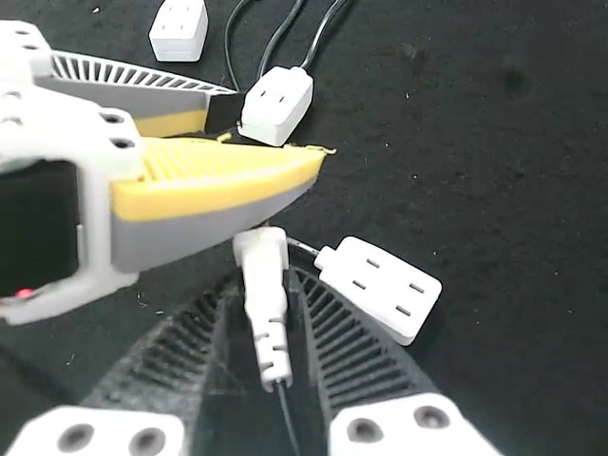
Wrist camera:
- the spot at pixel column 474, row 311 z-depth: 19.9 centimetres
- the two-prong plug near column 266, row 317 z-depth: 11.4 centimetres
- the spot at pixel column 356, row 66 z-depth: 28.2 centimetres
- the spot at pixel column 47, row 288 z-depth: 9.1 centimetres
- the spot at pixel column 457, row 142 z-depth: 24.7 centimetres
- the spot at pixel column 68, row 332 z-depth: 20.5 centimetres
